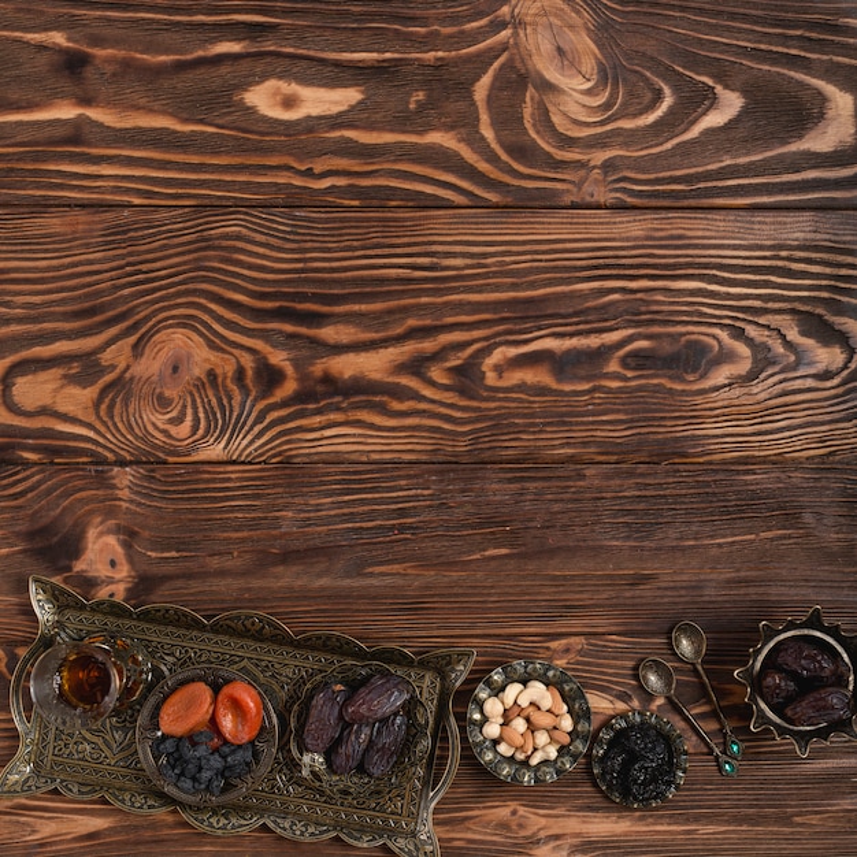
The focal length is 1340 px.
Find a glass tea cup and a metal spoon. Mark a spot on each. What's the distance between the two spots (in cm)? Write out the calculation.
Glass tea cup: pixel (88, 681), depth ~ 94.8 cm
Metal spoon: pixel (694, 656), depth ~ 100.0 cm
Offset in the image plane ~ 43.8 cm
Depth offset = 100.0 - 94.8 = 5.2 cm
Straight-line distance = sqrt(offset in the image plane**2 + depth offset**2) = sqrt(43.8**2 + 5.2**2) = 44.1 cm
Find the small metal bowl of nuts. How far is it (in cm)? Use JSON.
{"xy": [529, 722], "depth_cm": 97.7}
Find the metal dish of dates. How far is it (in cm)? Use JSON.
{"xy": [360, 728], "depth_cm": 95.0}
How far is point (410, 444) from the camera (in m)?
1.006
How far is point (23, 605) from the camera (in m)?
1.001
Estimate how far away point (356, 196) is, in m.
1.007
